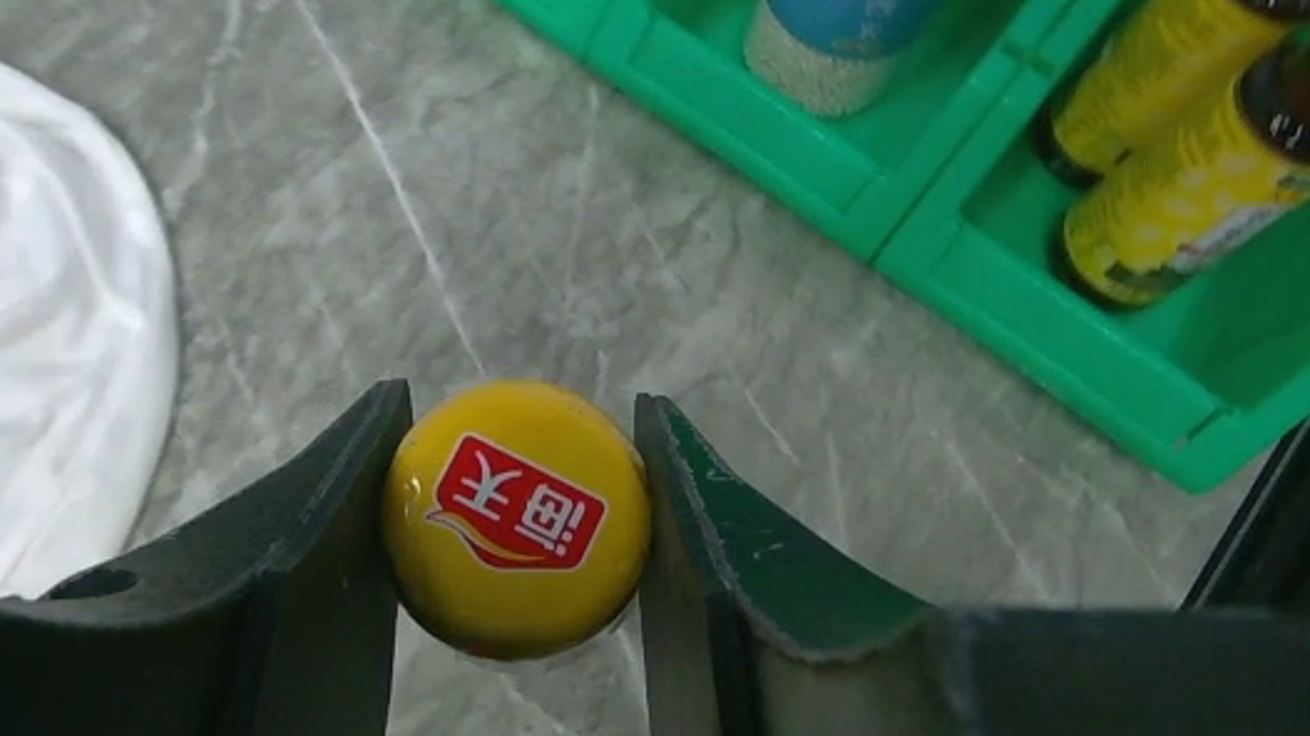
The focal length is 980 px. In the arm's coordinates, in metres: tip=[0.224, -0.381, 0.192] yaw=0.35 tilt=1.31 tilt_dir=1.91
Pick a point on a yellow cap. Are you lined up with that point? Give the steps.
Yellow cap: pixel (515, 520)
Where the gripper would land if it went straight down: (532, 412)
Gap right in the image ≈ -0.001 m
Gap up in the image ≈ -0.022 m
Image right, in the arm's axes = (cos(yaw), sin(yaw)) = (cos(0.35), sin(0.35)) = (0.939, 0.343)
Image up, in the arm's axes = (-sin(yaw), cos(yaw)) = (-0.343, 0.939)
Move = gap right × image right + gap up × image up = -0.001 × (0.939, 0.343) + (-0.022) × (-0.343, 0.939) = (0.007, -0.021) m
New position = tip + move = (0.224, -0.381) + (0.007, -0.021) = (0.231, -0.402) m
Distance to move = √(0.007² + (-0.021)²) = 0.022 m
Lined up (within 0.02 m)? 0.022 ≥ 0.02, so no
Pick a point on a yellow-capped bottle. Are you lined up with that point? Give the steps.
Yellow-capped bottle: pixel (1261, 142)
Where the gripper would land if it went straight down: (532, 412)
Gap right in the image ≈ 0.187 m
Gap up in the image ≈ 0.097 m
Image right, in the arm's axes = (cos(yaw), sin(yaw)) = (cos(0.35), sin(0.35)) = (0.939, 0.343)
Image up, in the arm's axes = (-sin(yaw), cos(yaw)) = (-0.343, 0.939)
Move = gap right × image right + gap up × image up = 0.187 × (0.939, 0.343) + 0.097 × (-0.343, 0.939) = (0.142, 0.155) m
New position = tip + move = (0.224, -0.381) + (0.142, 0.155) = (0.366, -0.226) m
Distance to move = √(0.142² + 0.155²) = 0.210 m
Lined up (within 0.02 m)? 0.210 ≥ 0.02, so no
